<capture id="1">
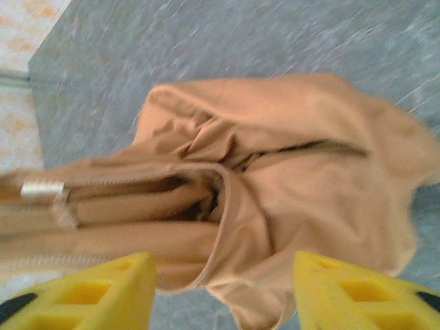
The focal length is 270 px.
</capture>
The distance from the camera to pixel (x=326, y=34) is 8.6 in.
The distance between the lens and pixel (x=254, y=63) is 10.3 in.
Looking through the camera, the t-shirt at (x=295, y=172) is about 7.4 in away.
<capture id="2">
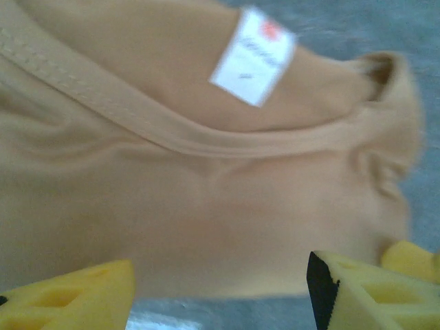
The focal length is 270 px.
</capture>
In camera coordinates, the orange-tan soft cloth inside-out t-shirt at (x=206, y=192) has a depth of 4.6 in.
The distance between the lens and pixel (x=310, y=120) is 5.5 in.
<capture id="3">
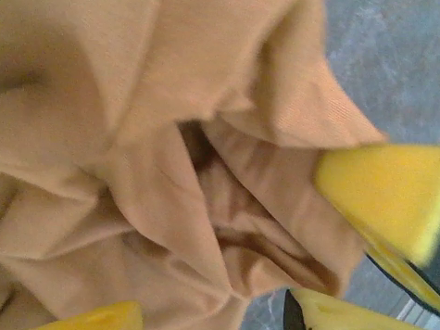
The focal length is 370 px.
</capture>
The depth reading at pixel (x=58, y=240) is 4.3 in.
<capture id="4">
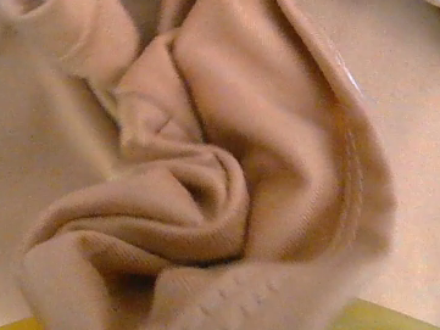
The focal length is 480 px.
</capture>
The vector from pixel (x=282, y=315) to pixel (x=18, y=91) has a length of 3.4 in.
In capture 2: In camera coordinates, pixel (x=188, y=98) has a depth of 3.9 in.
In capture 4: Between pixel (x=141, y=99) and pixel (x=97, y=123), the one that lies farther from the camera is pixel (x=97, y=123).
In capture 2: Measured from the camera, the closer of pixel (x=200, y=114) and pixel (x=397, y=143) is pixel (x=200, y=114).
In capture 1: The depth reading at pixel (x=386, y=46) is 7.6 in.
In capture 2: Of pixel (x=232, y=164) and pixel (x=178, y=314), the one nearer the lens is pixel (x=232, y=164).
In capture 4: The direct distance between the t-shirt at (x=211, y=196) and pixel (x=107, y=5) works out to 1.9 in.
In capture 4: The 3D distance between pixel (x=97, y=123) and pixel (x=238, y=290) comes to 2.8 in.
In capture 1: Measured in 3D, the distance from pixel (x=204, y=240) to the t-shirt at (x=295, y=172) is 3.2 in.
